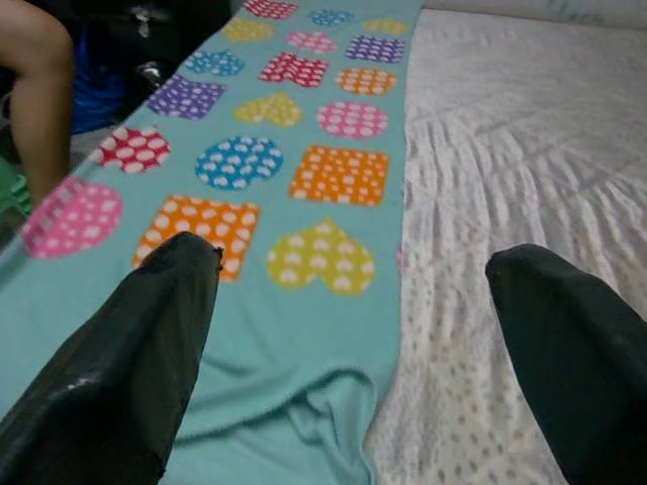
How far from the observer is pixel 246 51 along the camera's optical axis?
37.61 inches

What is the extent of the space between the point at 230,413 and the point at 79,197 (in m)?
0.402

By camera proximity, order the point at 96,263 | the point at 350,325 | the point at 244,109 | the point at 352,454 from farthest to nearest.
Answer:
the point at 244,109 > the point at 96,263 > the point at 350,325 > the point at 352,454

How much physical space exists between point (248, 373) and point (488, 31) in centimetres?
115.0

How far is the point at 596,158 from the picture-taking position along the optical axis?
27.78 inches

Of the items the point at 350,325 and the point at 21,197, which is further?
the point at 21,197

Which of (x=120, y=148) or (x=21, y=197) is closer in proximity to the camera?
(x=120, y=148)

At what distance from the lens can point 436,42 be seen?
1.060 m

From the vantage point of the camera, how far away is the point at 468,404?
395 mm

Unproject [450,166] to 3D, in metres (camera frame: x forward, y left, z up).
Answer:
(0.675, -0.205, 0.119)

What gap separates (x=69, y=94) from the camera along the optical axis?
0.936 meters

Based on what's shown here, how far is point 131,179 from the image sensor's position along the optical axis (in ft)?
2.020

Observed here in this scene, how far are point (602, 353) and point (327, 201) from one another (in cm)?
54.1

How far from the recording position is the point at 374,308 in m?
0.464

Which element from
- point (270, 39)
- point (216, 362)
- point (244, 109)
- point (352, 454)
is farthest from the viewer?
point (270, 39)

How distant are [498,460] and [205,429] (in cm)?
25.6

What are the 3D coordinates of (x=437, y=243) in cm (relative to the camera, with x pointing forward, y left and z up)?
(54.8, -14.9, -0.5)

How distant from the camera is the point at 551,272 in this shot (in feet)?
0.262

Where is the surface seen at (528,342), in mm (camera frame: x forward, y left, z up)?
(86, -42, -21)

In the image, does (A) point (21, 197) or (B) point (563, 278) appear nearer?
(B) point (563, 278)

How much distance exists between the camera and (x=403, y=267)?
0.516 metres

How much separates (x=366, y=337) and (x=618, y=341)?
0.385 metres

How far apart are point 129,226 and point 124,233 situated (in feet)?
0.044
